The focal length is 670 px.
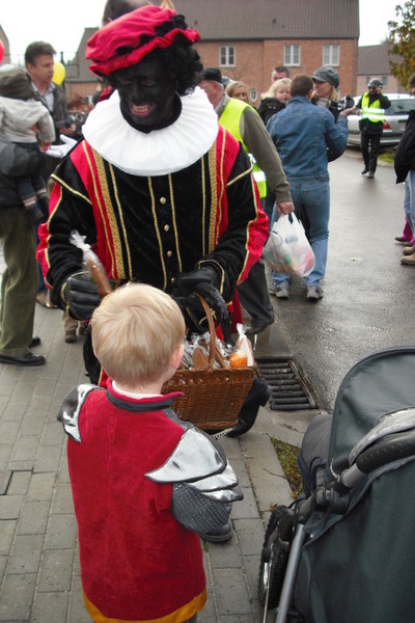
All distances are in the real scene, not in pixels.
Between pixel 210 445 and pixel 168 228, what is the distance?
1.09m

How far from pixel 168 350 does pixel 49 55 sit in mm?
4496

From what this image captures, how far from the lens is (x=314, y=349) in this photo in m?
5.22

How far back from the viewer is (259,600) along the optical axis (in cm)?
252

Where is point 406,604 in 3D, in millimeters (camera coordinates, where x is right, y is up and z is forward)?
(420, -620, 1417)

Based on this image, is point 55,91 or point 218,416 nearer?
point 218,416

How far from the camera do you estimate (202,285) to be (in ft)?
8.09

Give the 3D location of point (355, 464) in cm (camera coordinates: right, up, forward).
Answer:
(34, -35, 155)

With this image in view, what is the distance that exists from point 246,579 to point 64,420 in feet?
3.98

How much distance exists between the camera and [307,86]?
5.99 metres

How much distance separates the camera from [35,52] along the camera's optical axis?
214 inches

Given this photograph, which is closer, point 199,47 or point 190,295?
point 190,295

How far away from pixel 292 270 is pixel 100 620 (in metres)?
3.53

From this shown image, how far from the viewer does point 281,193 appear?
530cm

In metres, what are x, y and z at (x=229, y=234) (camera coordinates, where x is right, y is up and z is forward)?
(0.09, 0.32, 2.76)

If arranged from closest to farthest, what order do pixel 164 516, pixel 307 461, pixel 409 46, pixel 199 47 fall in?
1. pixel 164 516
2. pixel 307 461
3. pixel 409 46
4. pixel 199 47

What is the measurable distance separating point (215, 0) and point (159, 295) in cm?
5329

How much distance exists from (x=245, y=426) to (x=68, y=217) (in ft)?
5.09

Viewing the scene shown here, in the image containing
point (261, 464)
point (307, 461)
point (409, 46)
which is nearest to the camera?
point (307, 461)

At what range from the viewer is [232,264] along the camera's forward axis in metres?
2.66

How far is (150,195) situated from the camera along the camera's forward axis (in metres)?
2.57

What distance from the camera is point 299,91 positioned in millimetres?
6066

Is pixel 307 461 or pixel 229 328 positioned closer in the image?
pixel 307 461
